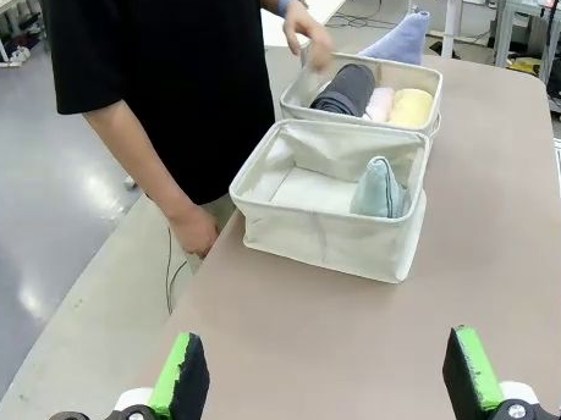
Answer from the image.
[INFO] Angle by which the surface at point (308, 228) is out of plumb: 4 degrees
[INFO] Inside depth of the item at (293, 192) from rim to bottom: 12 cm
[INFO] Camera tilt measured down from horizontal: 46 degrees
